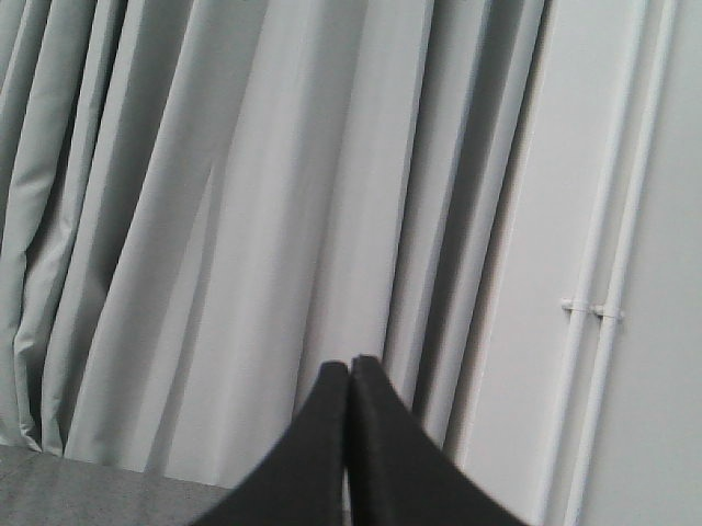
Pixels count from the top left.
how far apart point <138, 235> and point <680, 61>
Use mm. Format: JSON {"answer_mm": 760}
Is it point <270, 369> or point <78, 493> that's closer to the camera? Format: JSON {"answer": "point <78, 493>"}
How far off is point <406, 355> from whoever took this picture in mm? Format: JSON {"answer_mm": 754}
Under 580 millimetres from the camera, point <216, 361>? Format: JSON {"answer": false}
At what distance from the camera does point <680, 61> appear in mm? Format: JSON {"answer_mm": 718}
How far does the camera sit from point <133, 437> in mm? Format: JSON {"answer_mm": 751}
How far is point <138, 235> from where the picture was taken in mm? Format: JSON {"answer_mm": 731}
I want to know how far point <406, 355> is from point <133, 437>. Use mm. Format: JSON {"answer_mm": 396}
